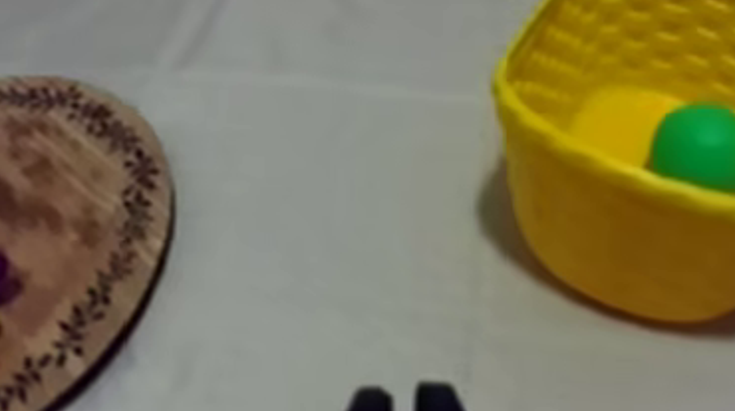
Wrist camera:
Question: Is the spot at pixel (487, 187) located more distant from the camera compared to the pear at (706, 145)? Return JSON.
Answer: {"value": true}

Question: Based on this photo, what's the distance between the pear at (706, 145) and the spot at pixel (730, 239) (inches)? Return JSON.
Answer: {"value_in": 3.6}

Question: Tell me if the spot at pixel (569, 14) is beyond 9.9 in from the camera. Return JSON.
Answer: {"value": true}

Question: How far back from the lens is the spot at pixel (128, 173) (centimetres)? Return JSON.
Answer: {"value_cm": 43.8}

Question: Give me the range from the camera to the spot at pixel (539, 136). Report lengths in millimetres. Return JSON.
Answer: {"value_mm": 320}

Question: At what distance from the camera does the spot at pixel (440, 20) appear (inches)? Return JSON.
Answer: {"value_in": 22.1}

